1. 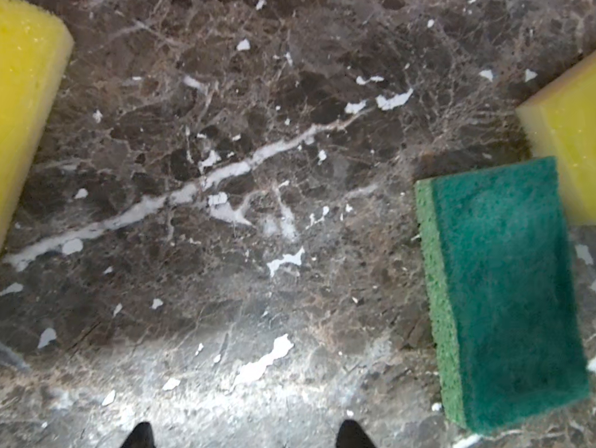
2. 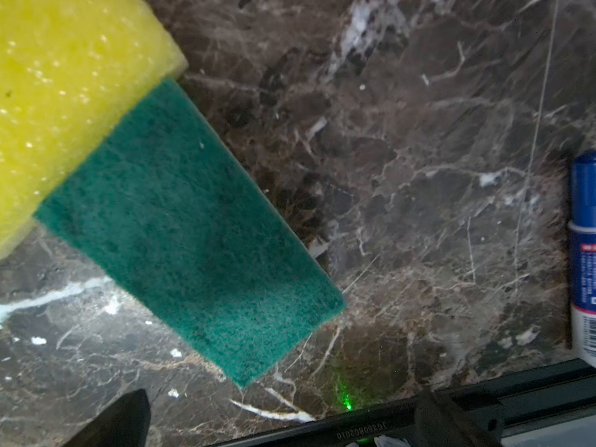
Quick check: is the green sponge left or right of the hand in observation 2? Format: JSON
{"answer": "left"}
